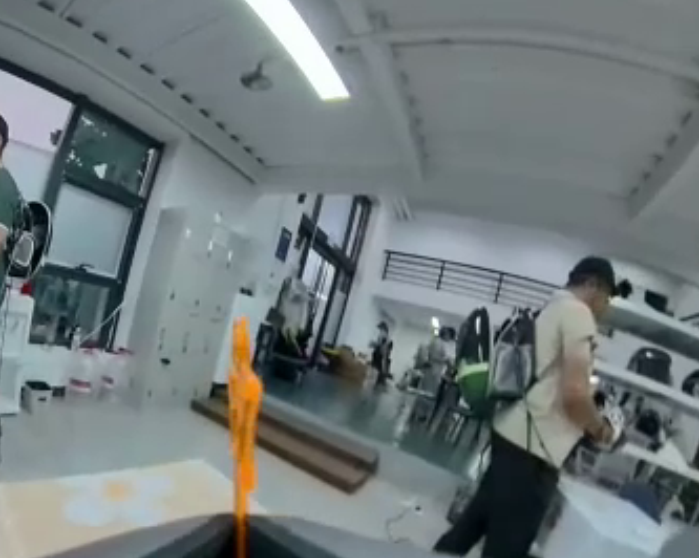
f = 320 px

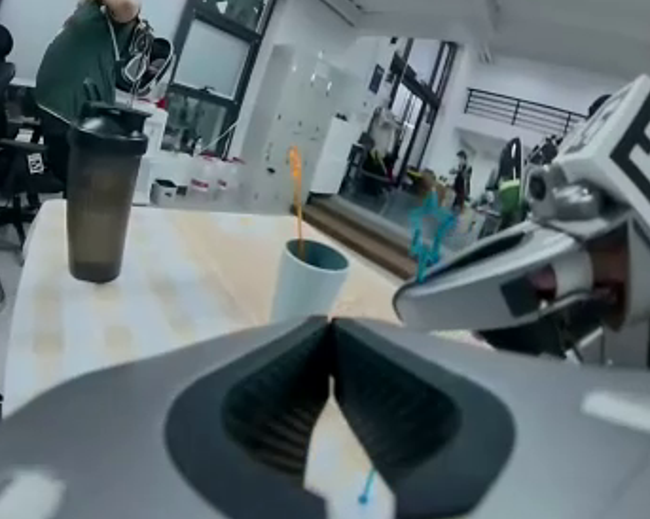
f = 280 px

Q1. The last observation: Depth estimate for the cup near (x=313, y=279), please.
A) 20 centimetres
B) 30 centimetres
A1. B) 30 centimetres

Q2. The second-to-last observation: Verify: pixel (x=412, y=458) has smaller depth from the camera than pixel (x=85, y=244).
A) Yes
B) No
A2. B) No

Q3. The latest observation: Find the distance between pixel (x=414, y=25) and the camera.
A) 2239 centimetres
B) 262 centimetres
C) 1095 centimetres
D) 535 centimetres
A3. B) 262 centimetres

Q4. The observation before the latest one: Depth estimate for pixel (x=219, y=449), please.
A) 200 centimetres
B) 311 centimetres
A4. A) 200 centimetres

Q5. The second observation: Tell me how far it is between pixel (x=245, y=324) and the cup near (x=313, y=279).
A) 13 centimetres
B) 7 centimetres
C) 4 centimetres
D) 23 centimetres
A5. A) 13 centimetres

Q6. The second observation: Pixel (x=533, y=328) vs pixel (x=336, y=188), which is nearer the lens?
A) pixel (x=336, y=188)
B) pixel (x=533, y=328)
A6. B) pixel (x=533, y=328)

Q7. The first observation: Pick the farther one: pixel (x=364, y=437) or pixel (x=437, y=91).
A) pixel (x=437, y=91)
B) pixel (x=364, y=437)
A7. B) pixel (x=364, y=437)

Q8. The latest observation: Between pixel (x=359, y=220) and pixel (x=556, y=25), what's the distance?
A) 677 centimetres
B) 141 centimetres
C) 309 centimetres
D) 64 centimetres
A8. C) 309 centimetres

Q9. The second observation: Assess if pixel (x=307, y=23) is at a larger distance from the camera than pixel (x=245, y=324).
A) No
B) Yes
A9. B) Yes

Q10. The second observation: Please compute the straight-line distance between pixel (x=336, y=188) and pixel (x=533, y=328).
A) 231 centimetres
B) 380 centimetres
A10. B) 380 centimetres

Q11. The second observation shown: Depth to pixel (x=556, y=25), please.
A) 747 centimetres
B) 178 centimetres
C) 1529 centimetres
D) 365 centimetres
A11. B) 178 centimetres

